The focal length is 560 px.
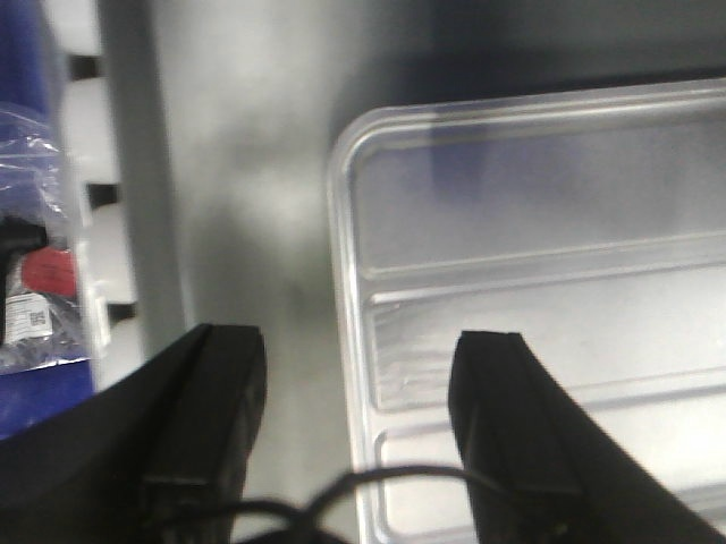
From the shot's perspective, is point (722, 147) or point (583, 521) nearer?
point (583, 521)

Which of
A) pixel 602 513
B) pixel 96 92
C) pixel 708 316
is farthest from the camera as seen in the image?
pixel 708 316

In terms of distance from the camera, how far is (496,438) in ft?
0.268

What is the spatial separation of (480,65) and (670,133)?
0.063 meters

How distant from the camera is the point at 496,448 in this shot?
0.080 meters

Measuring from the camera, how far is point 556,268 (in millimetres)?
178

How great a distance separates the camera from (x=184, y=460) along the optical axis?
76 mm

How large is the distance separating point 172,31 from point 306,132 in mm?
48

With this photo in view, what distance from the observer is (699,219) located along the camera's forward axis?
0.181 meters

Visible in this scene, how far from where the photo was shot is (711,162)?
177mm

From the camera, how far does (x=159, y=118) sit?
166 millimetres

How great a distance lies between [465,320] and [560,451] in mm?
99

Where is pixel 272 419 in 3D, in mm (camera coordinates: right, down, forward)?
(-26, 58, 188)

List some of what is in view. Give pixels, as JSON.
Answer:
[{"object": "plastic bag", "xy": [40, 261]}]

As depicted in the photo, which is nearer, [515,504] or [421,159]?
[515,504]

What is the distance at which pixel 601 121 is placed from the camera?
0.170m

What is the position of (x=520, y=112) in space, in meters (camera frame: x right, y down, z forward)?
(0.051, -0.040, 0.168)

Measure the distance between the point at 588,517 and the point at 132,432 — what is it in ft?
0.190
